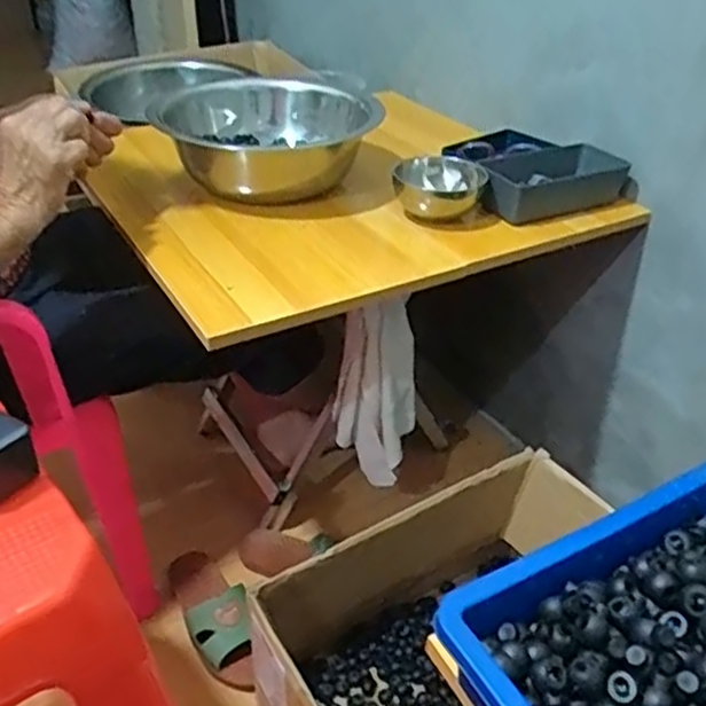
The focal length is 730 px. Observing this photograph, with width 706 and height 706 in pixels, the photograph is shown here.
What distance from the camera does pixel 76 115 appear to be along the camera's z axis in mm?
692

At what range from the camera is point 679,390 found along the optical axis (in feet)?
3.207

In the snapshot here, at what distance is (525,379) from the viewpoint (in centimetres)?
124.7

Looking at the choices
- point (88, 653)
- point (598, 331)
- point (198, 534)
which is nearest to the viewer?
point (88, 653)

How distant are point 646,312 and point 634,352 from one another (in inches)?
2.64

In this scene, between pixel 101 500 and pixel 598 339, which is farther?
pixel 598 339

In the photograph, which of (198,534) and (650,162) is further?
(198,534)

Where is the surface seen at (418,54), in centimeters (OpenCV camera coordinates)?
(12.1, -54.8, 133.1)

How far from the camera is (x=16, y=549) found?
500mm

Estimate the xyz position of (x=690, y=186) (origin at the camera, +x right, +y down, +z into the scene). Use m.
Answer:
(0.402, -0.198, 0.863)

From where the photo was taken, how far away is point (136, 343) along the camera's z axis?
87.4cm

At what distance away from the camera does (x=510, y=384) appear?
1.275 metres

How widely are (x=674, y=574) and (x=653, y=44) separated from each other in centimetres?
69.9

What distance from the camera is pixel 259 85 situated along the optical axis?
3.286 ft

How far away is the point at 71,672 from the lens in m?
0.486

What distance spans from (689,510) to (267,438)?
0.843 m

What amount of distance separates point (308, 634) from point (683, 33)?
82.7 centimetres

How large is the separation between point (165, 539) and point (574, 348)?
0.723 m

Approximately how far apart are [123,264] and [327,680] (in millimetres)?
580

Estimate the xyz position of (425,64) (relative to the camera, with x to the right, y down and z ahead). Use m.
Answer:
(0.132, -0.524, 1.319)

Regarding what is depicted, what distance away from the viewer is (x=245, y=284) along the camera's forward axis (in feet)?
2.684

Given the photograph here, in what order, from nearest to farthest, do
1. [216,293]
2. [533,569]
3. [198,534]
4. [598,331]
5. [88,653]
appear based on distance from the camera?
[533,569] → [88,653] → [216,293] → [598,331] → [198,534]

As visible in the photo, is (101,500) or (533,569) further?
(101,500)
